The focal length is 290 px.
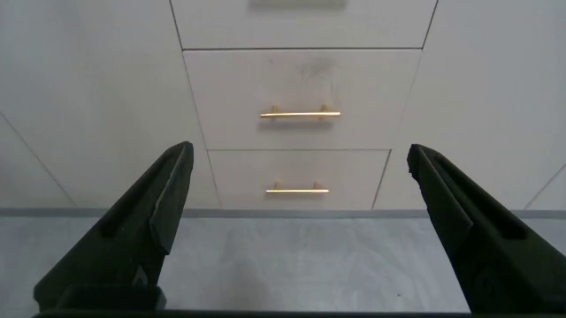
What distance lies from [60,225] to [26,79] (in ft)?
1.660

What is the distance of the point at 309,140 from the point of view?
59.7 centimetres

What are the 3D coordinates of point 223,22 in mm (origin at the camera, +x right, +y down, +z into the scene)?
(-89, -208, 441)

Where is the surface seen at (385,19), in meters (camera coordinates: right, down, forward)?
(0.158, -0.212, 0.439)

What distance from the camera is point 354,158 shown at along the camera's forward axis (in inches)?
25.01

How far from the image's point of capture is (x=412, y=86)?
0.516 meters

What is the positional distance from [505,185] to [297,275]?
1.837 ft

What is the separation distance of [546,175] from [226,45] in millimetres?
780

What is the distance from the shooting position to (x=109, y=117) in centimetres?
56.3

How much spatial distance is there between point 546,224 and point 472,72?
0.658m

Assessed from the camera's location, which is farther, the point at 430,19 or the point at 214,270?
the point at 214,270

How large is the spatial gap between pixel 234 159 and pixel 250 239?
28.3 cm

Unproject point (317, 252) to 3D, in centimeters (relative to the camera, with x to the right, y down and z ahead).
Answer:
(9.6, 25.4, 78.2)

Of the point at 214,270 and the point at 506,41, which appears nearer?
the point at 506,41

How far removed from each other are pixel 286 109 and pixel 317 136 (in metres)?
0.092

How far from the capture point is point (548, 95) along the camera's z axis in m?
0.531

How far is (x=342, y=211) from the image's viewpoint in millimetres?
838

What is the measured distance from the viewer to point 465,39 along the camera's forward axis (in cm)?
46.0

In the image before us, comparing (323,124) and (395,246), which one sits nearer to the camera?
(323,124)

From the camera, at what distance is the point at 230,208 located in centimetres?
74.9

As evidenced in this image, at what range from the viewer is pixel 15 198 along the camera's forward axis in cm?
74.0
